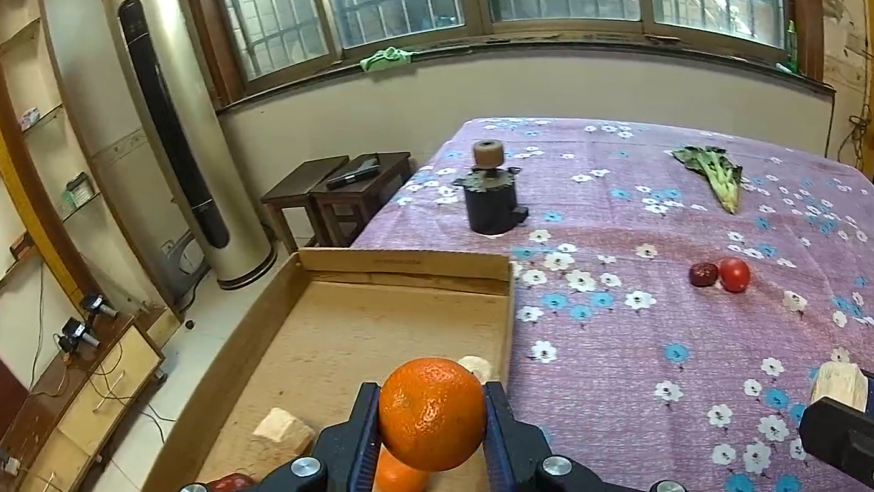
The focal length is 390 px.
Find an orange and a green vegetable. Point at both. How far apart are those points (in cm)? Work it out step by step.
Orange: pixel (433, 415), depth ≈ 9.8 cm
Green vegetable: pixel (720, 171), depth ≈ 38.2 cm
Offset across the image ≈ 43.0 cm
Depth offset = 38.2 - 9.8 = 28.4 cm
Distance = sqrt(offset across the image^2 + depth offset^2) = sqrt(43.0^2 + 28.4^2) = 51.5 cm
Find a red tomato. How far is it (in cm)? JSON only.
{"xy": [734, 272], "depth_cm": 25.6}
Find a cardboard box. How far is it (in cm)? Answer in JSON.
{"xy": [340, 317], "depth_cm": 32.6}
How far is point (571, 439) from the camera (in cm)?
21.6
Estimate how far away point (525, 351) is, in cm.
27.7
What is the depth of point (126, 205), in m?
1.46
